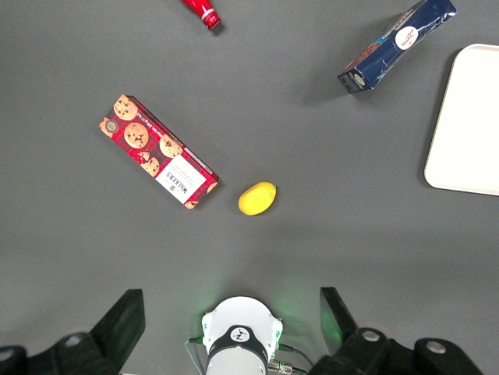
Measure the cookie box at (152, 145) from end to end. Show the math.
True size ~ 21.9 cm
Edges: (112, 108), (206, 194)
Apparent size = sqrt((206 - 112)**2 + (194 - 108)**2) = 127 px
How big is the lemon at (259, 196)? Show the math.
True size ~ 7.7 cm
Edges: (241, 209), (275, 186)
Apparent size = sqrt((275 - 241)**2 + (209 - 186)**2) = 41 px
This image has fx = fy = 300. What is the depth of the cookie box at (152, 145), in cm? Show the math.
Depth = focal length * true size / apparent size = 300 * 21.9 / 127 = 51.7 cm
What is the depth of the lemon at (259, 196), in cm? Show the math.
Depth = focal length * true size / apparent size = 300 * 7.7 / 41 = 56.3 cm
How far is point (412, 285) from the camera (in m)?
0.662
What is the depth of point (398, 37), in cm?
41.4
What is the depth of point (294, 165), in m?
0.588
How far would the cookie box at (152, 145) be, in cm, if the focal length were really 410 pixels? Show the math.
Depth = focal length * true size / apparent size = 410 * 21.9 / 127 = 70.7 cm
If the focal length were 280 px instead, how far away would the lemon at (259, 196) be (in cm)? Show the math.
Depth = focal length * true size / apparent size = 280 * 7.7 / 41 = 52.6 cm
